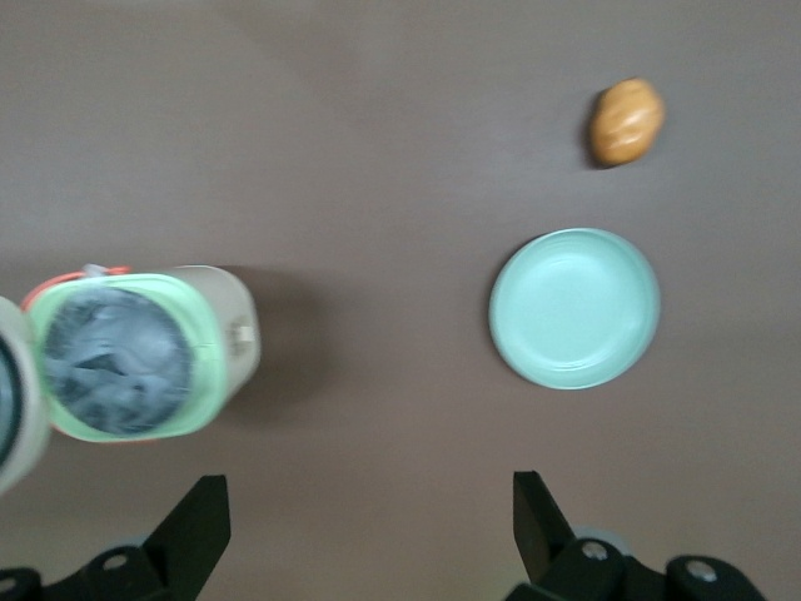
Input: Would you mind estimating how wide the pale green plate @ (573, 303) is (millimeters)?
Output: 205
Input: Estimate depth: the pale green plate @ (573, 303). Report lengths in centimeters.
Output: 59.5
